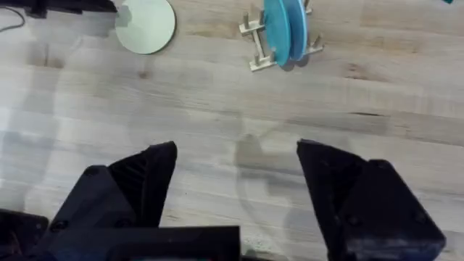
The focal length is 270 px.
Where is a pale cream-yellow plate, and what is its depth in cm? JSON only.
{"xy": [146, 25], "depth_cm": 49.2}
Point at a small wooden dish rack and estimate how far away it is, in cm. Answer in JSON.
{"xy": [257, 45], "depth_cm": 46.6}
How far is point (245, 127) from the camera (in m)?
0.475
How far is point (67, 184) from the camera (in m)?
0.506
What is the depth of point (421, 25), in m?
0.449
